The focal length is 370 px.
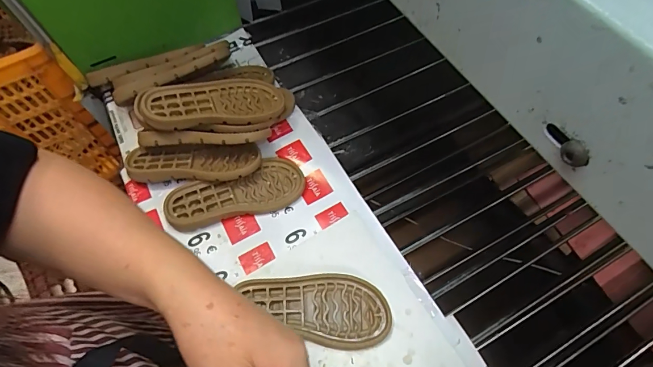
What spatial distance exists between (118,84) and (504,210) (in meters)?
0.883

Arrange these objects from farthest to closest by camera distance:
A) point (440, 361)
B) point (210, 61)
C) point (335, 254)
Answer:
point (210, 61)
point (335, 254)
point (440, 361)

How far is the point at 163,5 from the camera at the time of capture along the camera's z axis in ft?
1.961

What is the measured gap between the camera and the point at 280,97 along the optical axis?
1.710ft

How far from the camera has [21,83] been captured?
27.54 inches

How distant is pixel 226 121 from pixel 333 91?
0.309 m

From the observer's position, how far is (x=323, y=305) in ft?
1.352

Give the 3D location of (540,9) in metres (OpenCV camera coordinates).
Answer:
(0.099, -0.081, 0.172)

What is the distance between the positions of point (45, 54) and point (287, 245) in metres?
0.571

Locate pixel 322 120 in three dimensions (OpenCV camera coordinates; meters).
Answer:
(-0.009, -0.123, 0.733)

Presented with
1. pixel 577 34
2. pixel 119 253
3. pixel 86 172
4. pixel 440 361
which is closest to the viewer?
pixel 577 34

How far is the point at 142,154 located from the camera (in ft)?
1.668

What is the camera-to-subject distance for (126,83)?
54.1cm

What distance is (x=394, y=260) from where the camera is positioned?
0.442 meters

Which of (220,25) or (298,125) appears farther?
(220,25)

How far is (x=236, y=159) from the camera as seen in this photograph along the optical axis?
0.498 meters

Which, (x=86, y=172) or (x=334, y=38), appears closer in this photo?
(x=86, y=172)

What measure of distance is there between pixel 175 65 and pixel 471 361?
534mm

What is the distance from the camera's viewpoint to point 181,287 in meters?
0.231

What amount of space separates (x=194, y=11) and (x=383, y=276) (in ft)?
1.685

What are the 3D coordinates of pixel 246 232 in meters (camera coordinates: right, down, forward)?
(-0.101, 0.061, 0.469)

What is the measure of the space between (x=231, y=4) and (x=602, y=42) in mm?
592

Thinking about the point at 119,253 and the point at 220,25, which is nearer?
the point at 119,253
